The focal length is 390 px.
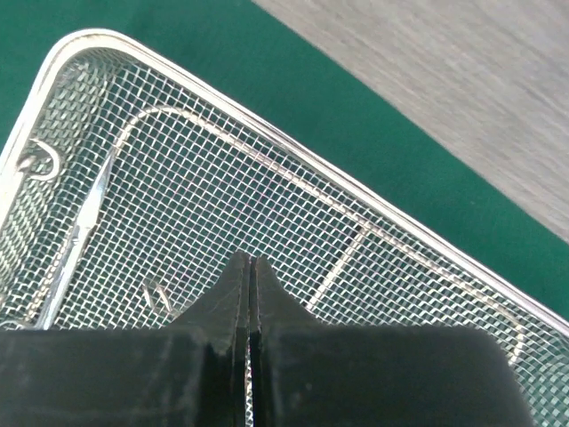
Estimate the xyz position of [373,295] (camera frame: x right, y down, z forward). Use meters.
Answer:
(0.059, 0.055, 0.261)

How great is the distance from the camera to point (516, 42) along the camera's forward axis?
0.232 meters

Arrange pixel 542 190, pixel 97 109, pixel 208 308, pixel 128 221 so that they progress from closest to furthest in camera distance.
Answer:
pixel 208 308 → pixel 97 109 → pixel 128 221 → pixel 542 190

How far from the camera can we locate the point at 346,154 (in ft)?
0.783

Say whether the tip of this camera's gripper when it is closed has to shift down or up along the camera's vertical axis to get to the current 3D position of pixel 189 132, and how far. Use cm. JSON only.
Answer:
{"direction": "up", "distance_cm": 6.8}

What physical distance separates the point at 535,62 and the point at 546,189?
0.079 metres

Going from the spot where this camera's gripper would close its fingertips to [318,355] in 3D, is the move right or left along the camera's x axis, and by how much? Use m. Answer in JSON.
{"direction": "right", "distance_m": 0.017}

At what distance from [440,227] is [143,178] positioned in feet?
0.625

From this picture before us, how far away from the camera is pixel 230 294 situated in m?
0.099

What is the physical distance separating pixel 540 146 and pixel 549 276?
91 mm

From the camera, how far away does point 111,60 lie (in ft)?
0.589

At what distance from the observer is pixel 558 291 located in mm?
278

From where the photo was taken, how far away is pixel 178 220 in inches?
9.23

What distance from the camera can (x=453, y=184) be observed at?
0.822 ft

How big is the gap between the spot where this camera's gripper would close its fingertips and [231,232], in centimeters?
9.4

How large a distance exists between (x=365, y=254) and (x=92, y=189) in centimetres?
17.5

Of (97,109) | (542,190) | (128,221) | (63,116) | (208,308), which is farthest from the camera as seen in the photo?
(542,190)

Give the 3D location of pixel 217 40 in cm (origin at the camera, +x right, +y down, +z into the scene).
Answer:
(-3.8, -9.7, 21.4)

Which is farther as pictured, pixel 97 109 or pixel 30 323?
pixel 30 323

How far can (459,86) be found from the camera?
9.27 inches

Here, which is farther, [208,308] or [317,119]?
[317,119]

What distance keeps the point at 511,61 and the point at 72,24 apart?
0.827 ft

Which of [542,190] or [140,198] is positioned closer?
[140,198]

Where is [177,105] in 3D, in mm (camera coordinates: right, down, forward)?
(-62, -62, 218)

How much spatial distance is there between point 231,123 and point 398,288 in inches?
6.02

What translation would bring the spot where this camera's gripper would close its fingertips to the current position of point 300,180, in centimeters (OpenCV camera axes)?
(2.3, -4.0, 8.8)

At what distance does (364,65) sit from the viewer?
22.7 centimetres
